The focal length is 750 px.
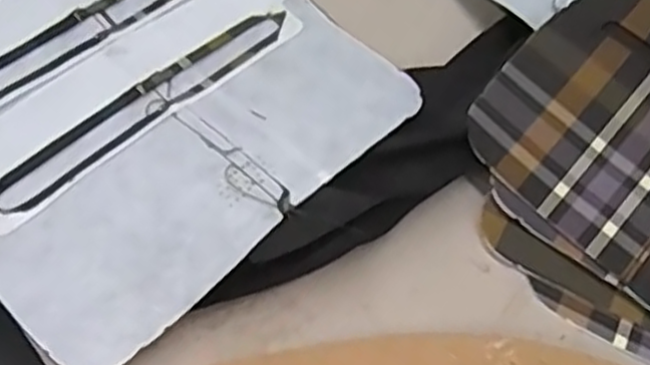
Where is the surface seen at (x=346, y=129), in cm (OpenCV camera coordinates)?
(1.0, -2.3, 33.0)

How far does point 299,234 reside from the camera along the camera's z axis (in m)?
0.303

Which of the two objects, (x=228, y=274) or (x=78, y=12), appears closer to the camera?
(x=228, y=274)

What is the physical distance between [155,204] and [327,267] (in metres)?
0.077

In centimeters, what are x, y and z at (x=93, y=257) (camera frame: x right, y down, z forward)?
(-9.4, 3.0, 31.0)

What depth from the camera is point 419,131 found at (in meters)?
0.337

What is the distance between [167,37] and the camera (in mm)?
365

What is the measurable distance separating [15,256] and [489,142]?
206 millimetres

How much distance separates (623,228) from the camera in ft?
1.039

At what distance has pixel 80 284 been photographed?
11.99 inches

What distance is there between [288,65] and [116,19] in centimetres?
9.0

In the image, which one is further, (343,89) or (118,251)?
(343,89)

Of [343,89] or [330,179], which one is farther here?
[343,89]

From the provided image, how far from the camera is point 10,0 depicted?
0.374m

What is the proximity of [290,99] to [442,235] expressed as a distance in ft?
0.307

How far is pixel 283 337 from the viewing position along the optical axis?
30.6 cm

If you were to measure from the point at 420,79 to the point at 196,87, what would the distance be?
0.353 ft

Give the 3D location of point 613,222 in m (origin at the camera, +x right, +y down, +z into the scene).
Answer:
(0.124, 0.017, 0.318)

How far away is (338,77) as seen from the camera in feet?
1.157

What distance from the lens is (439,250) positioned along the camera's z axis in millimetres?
327

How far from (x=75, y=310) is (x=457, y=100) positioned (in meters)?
0.191
